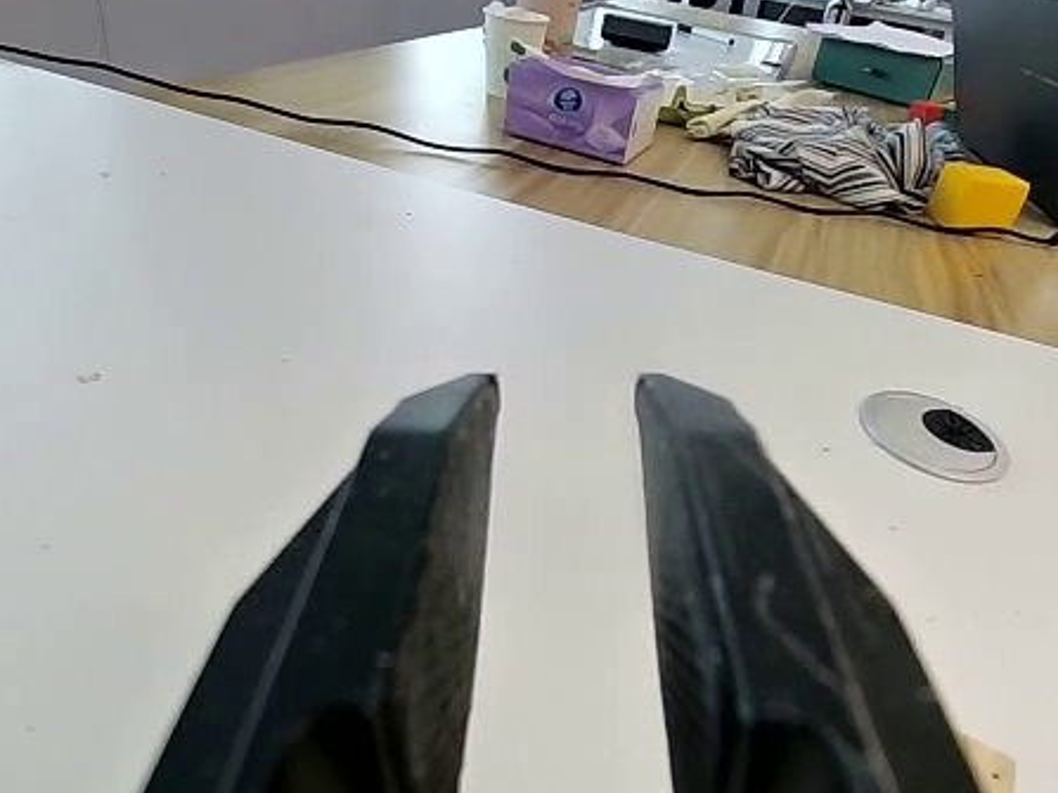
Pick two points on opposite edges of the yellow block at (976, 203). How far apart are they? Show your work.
True size ≈ 4.8 cm
Edges: (972, 226), (985, 165)
Apparent size = √((985 - 972)² + (226 - 165)²) = 62 px
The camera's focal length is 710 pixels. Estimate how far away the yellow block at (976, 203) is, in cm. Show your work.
Depth = focal length · true size / apparent size = 710 · 4.8 / 62 = 55.0 cm
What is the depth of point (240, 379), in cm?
27.0
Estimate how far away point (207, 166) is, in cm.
43.8
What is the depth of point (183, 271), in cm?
33.3
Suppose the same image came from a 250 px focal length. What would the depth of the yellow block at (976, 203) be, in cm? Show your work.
Depth = focal length · true size / apparent size = 250 · 4.8 / 62 = 19.4 cm
